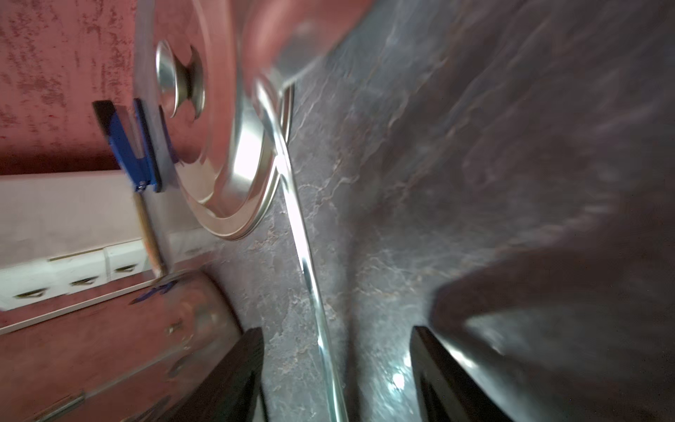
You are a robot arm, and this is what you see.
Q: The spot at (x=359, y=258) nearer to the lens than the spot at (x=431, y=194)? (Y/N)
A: N
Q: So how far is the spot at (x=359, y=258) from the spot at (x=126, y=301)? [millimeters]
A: 260 millimeters
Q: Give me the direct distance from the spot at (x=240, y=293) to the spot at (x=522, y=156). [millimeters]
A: 239 millimeters
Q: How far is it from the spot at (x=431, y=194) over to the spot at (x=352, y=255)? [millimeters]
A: 52 millimeters
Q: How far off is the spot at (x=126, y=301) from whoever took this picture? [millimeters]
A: 239 millimeters
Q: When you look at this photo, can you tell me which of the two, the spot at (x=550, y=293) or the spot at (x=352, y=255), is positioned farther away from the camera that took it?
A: The spot at (x=352, y=255)
